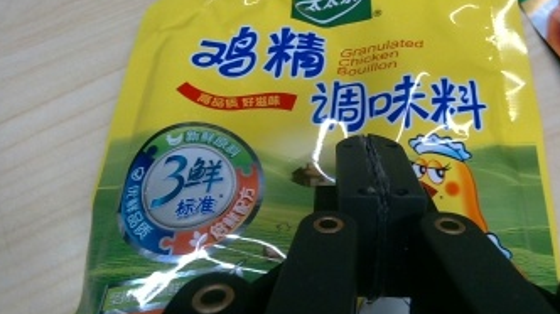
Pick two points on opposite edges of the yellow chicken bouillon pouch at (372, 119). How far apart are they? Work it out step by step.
Actual size ~ 16.3 cm
Opposite edges: (106, 156), (535, 97)
Size in the image = sqrt((535 - 106)**2 + (156 - 97)**2) = 433 px
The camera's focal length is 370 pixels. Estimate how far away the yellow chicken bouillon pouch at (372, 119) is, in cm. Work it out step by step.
Distance = focal length * actual size / size in the image = 370 * 16.3 / 433 = 13.9 cm
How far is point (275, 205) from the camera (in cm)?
10.6
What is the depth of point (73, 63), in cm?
15.2
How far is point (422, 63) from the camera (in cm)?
14.3
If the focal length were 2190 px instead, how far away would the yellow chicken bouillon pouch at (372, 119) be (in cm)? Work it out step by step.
Distance = focal length * actual size / size in the image = 2190 * 16.3 / 433 = 82.4 cm
